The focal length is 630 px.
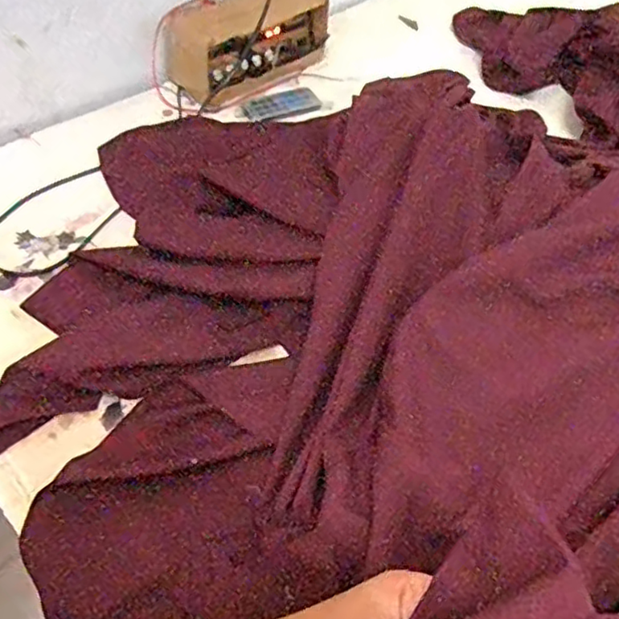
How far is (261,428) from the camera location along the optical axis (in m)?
0.44

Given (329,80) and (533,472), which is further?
(329,80)

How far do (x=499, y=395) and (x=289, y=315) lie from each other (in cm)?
17.0

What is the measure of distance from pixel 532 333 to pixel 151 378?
0.27 meters

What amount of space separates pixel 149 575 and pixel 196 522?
0.04m

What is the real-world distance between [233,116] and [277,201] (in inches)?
7.51

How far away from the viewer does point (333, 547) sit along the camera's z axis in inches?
14.55

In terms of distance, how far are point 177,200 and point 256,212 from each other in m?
0.07

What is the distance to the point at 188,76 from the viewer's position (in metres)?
0.73

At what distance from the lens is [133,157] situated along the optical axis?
0.61m

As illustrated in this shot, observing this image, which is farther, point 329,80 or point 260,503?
point 329,80

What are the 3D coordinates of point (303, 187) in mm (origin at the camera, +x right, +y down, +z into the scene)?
(-5, -107, 553)

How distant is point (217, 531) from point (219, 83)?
0.49 m

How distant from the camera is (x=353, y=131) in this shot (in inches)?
22.02

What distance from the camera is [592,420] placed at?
0.38 meters

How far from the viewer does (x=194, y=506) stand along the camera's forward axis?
407 millimetres

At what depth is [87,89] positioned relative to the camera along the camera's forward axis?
0.72 metres

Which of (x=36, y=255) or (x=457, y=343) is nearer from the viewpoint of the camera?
(x=457, y=343)

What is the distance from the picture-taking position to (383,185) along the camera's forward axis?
20.27 inches

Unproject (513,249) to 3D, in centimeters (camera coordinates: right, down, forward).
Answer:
(14.8, -4.3, 45.8)

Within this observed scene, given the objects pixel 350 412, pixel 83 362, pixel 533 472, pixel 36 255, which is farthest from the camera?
pixel 36 255

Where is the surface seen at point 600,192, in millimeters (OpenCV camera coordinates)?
(225, -90, 489)

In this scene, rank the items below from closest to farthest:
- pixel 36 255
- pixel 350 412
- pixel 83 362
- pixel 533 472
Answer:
pixel 533 472 < pixel 350 412 < pixel 83 362 < pixel 36 255
